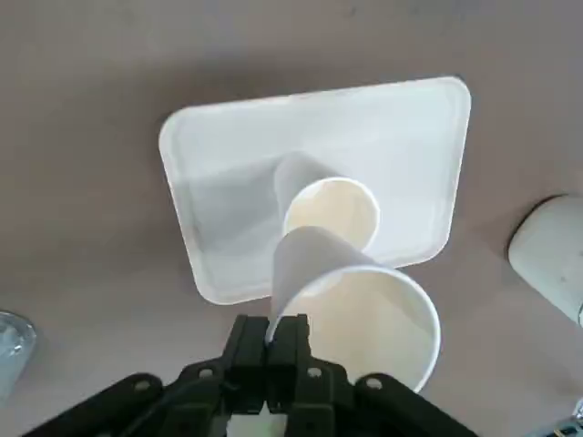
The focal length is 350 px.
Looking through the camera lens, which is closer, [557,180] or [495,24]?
[495,24]

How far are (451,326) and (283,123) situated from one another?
1.343 feet

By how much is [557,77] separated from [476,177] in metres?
0.13

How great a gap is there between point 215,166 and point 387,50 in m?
0.19

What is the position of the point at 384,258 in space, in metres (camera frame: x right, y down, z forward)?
(0.110, 0.044, 0.429)

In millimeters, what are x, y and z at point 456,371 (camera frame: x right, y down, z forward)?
(276, 255, 594)

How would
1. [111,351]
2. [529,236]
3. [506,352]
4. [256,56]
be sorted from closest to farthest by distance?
[256,56]
[111,351]
[529,236]
[506,352]

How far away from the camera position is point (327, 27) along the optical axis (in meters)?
0.30

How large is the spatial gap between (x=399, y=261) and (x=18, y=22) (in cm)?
42.4

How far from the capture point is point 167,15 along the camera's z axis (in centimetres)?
27.1

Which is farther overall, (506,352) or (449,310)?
(506,352)

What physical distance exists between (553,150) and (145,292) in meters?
0.50

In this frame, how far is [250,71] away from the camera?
302 millimetres

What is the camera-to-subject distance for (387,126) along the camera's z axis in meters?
0.35

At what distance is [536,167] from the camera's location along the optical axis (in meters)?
0.43

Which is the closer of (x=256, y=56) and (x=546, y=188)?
(x=256, y=56)

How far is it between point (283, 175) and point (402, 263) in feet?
0.69

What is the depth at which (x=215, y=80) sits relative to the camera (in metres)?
0.30

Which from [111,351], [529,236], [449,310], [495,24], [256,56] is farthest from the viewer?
[449,310]

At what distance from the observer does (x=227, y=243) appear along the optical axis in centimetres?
37.0

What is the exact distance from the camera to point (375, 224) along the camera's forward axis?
0.27m

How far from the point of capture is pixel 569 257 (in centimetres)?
39.5

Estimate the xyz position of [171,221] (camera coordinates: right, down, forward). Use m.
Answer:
(-0.122, -0.001, 0.349)
